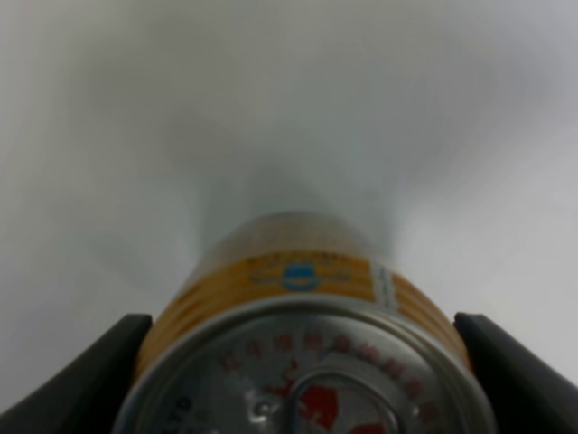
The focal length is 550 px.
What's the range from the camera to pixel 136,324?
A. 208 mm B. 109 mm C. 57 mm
B
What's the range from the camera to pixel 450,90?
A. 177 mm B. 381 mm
A
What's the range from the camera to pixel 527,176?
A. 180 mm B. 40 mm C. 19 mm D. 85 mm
A
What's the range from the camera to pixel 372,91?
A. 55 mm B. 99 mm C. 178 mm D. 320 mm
C
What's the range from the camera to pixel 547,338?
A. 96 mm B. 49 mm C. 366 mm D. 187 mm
D
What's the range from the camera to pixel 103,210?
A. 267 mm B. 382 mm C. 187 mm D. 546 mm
C
